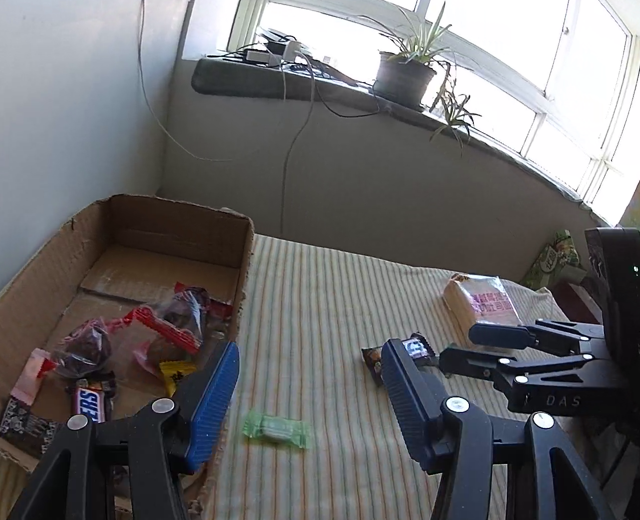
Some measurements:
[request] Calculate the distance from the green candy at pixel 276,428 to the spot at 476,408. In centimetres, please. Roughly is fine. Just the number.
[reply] 16
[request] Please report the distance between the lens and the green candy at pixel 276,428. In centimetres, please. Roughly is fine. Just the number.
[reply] 19
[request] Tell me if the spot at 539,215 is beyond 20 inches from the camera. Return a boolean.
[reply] true
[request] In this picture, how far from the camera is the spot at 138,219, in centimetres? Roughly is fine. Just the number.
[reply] 28
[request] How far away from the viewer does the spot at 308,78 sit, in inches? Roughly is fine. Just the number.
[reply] 22
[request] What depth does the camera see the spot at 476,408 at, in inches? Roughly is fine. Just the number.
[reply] 3
